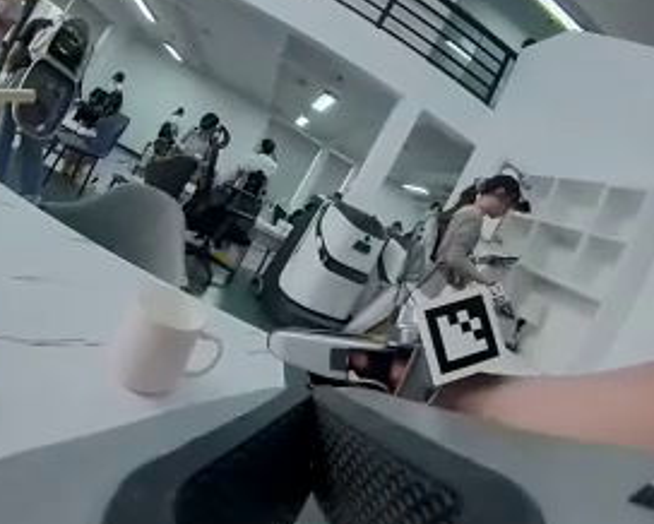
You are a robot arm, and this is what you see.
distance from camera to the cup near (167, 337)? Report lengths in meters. 0.346 meters.
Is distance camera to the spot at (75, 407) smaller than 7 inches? Nope.
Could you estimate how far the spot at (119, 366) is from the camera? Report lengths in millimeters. 352 millimeters.
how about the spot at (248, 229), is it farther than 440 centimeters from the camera Nope.
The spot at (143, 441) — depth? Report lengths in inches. 3.0 inches.
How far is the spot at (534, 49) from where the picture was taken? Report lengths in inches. 122.6 inches.
